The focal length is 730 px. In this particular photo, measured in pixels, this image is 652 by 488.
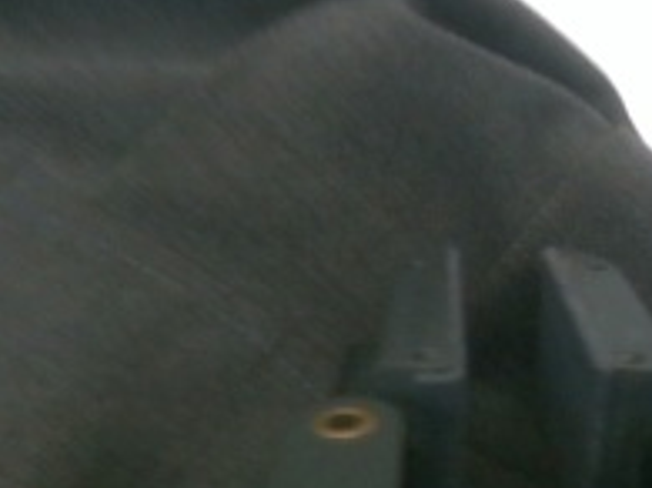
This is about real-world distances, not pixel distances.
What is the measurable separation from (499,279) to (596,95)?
0.182ft

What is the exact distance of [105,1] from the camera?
0.150 m

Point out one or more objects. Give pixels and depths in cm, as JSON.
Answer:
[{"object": "cloth", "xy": [142, 192], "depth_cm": 12.0}]

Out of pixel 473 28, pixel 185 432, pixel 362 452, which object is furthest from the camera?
pixel 473 28

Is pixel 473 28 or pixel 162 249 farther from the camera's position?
pixel 473 28

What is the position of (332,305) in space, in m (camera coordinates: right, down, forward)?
(0.001, 0.009, 0.104)

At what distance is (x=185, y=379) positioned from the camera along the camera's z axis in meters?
0.102

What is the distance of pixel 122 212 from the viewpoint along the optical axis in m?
0.119

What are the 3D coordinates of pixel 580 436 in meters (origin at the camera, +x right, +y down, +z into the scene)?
(0.028, 0.021, 0.077)

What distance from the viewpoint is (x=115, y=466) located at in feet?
0.326

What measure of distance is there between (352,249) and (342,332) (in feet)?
0.041

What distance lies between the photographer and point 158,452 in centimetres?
9.9

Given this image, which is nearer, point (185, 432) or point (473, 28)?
point (185, 432)

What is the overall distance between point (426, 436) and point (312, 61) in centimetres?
6.8

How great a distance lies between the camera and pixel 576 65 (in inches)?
5.35

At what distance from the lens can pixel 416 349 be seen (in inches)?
2.99

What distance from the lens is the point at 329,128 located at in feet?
0.372
